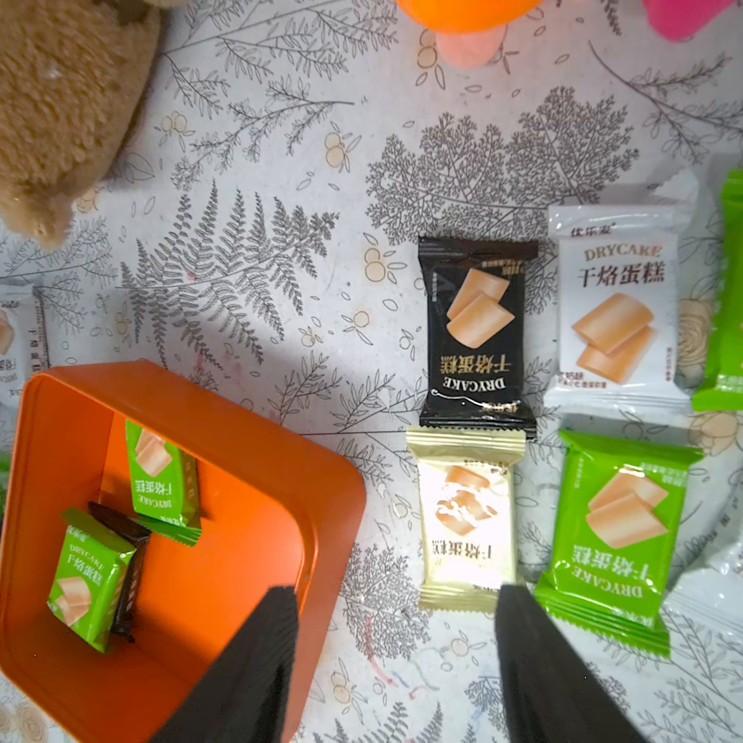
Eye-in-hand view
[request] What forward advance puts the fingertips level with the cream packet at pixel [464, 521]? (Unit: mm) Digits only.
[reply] 80
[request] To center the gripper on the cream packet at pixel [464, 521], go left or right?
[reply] right
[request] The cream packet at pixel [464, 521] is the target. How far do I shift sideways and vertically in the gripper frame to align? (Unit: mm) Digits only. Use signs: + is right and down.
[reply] (30, 55)
